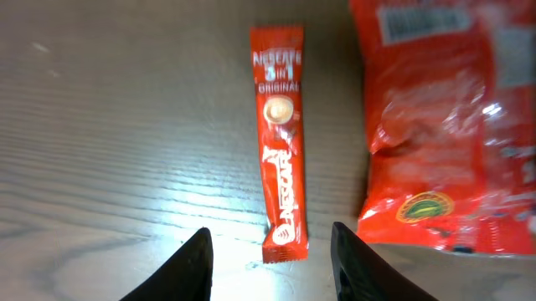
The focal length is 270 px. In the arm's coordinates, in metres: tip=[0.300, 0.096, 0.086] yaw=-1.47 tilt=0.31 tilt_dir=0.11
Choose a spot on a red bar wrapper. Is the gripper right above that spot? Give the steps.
Red bar wrapper: pixel (278, 41)
Where the gripper would land: (266, 186)
Offset right in the picture ≈ 0.007 m
Offset up in the picture ≈ 0.091 m
Picture right, in the arm's axes = (cos(yaw), sin(yaw)) = (cos(-1.47), sin(-1.47)) = (0.101, -0.995)
Picture up, in the arm's axes = (-sin(yaw), cos(yaw)) = (0.995, 0.101)
Move = offset right × picture right + offset up × picture up = 0.007 × (0.101, -0.995) + 0.091 × (0.995, 0.101) = (0.091, 0.002) m
Target = tip + move = (0.300, 0.096) + (0.091, 0.002) = (0.391, 0.098) m
Distance to move = √(0.091² + 0.002²) = 0.091 m
Lined up (within 0.02 m)? 0.091 ≥ 0.02, so no
